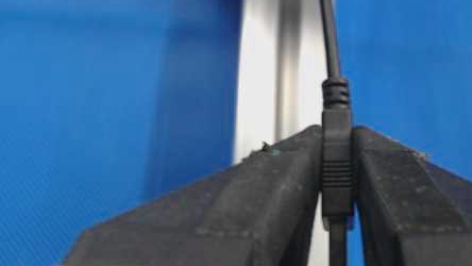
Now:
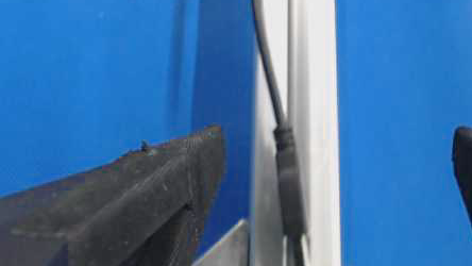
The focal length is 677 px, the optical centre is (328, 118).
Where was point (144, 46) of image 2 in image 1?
out of view
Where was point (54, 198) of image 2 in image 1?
on the gripper
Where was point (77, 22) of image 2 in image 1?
out of view
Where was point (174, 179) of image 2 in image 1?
on the gripper
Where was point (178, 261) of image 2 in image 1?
on the gripper
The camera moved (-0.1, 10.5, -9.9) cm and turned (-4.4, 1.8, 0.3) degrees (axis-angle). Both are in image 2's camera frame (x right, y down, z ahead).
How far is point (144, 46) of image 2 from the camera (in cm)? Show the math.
Match in image 1: out of view, so can't triangulate
Depth by eye ≈ 27.5 cm
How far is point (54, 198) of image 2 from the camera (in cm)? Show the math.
Match in image 1: it moves with the camera, so can't triangulate
Depth by eye ≈ 9.5 cm
